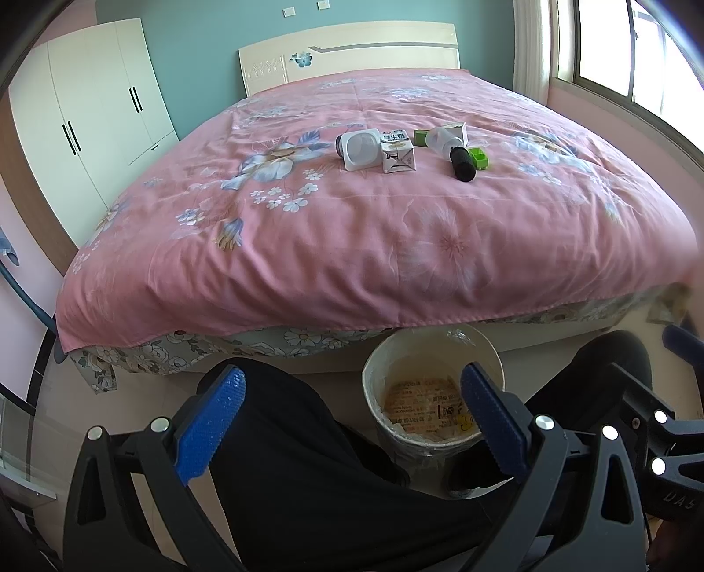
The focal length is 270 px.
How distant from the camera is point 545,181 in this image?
32.8 cm

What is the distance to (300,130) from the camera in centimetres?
58.5

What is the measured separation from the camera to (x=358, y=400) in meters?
0.723

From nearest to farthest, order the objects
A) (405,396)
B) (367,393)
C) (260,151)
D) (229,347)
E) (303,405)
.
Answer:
(303,405), (367,393), (229,347), (260,151), (405,396)

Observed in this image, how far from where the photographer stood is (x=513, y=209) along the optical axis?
0.301 meters

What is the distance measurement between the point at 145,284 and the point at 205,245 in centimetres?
12.1

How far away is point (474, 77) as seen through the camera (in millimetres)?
1316

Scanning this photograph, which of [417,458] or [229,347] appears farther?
[229,347]

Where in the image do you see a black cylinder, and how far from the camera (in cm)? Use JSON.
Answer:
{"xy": [462, 163], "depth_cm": 33.2}

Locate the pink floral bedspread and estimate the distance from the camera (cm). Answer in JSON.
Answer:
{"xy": [352, 229], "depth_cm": 31.3}

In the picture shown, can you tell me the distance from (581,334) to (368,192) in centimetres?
91.8

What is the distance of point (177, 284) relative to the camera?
318mm

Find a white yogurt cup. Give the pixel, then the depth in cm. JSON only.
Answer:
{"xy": [361, 150], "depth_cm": 37.4}

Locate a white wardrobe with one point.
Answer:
(88, 123)

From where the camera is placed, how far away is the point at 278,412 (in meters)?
0.272

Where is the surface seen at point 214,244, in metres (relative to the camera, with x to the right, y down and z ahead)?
(-0.188, -0.064, 0.324)

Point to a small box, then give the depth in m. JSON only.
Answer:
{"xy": [458, 130], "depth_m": 0.401}

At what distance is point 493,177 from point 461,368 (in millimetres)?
406

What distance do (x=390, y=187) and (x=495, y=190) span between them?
15.1cm

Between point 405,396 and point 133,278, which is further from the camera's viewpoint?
point 405,396

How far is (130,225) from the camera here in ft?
1.472

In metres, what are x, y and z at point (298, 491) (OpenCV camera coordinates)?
(-0.052, 0.184, 0.197)

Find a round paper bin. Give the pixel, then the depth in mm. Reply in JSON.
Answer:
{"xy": [434, 396], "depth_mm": 664}
